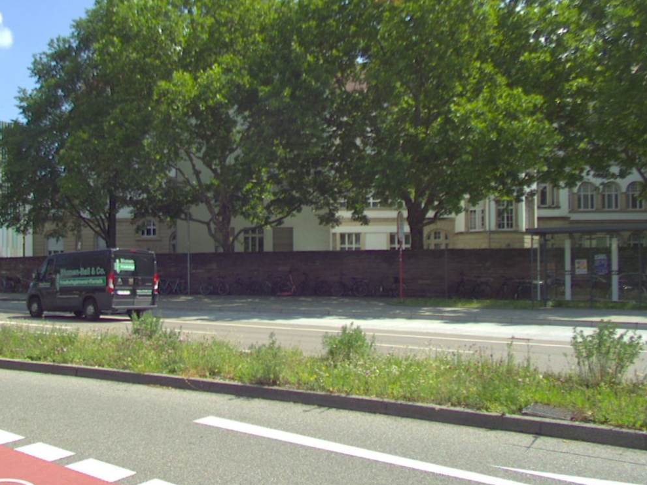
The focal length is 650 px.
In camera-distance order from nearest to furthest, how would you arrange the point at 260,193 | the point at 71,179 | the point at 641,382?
the point at 641,382 < the point at 71,179 < the point at 260,193

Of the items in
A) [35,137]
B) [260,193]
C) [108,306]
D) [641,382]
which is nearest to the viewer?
[641,382]

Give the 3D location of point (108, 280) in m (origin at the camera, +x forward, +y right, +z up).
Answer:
(18.74, -6.39, -1.10)

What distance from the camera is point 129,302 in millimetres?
18416

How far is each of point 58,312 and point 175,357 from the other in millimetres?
13428

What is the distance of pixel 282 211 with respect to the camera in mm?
39058

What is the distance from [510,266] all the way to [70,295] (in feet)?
63.9

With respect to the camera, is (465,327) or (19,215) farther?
(19,215)

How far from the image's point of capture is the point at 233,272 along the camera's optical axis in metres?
33.8

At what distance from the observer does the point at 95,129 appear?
3065cm

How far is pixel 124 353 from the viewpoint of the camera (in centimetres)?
820

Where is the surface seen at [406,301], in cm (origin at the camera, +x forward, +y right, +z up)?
(2741, 326, -231)

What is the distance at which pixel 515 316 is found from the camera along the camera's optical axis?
20071 mm

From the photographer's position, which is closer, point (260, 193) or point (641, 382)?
point (641, 382)

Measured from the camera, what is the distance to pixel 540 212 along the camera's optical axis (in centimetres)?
6247

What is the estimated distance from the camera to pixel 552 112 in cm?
2796

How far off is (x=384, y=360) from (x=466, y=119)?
58.6 feet

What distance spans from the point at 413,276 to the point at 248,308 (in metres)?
9.51

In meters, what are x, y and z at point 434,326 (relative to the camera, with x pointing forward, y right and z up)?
(19.28, 3.05, -2.32)

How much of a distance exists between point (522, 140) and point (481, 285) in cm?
628

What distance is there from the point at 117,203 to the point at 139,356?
2763cm

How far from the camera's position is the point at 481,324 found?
64.8 ft
